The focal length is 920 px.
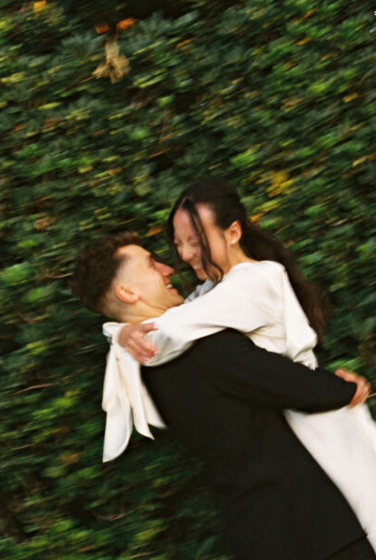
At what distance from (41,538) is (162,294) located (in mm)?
950

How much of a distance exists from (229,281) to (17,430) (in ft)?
2.96

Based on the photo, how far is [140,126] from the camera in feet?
10.7

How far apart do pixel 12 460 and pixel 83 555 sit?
1.36 feet

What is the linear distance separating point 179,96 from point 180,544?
5.24ft

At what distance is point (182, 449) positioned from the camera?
3267mm

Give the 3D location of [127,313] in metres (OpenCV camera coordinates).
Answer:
(-0.20, 0.11, 3.03)

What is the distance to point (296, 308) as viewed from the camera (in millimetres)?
3053

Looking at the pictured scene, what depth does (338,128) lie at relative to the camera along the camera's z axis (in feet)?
11.0

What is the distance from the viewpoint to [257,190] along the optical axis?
333 cm

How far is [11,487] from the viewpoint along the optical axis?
3.17 meters

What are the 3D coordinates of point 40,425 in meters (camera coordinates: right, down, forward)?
(-0.51, 0.50, 3.16)

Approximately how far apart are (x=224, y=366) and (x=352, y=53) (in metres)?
1.28

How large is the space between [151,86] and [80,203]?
487 millimetres

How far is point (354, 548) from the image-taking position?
2.95m

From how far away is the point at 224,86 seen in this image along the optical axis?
332 cm

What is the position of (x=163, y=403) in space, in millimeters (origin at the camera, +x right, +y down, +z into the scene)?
(-81, 404, 3007)

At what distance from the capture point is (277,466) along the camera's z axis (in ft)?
9.74
